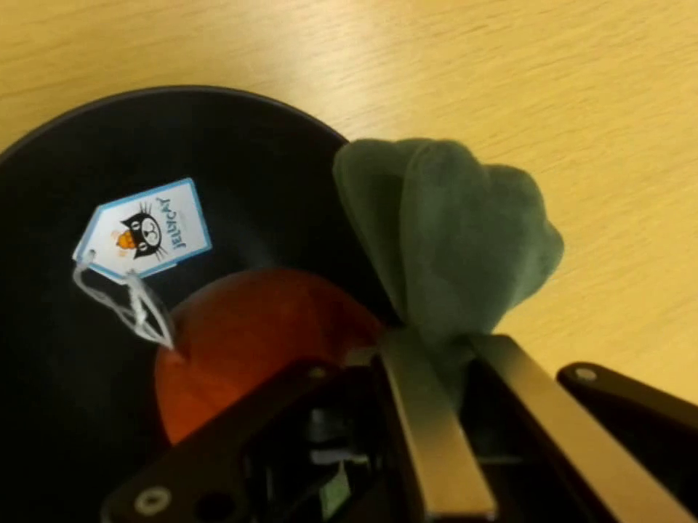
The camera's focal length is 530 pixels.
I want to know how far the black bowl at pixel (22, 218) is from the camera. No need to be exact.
7 inches or so.

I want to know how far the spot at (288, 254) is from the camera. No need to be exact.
9 inches or so.

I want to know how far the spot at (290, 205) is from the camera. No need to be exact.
9 inches or so.

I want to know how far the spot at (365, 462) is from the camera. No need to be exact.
5 inches or so.

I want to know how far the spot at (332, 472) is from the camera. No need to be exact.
5 inches or so.

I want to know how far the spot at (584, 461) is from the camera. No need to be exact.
3 inches or so.

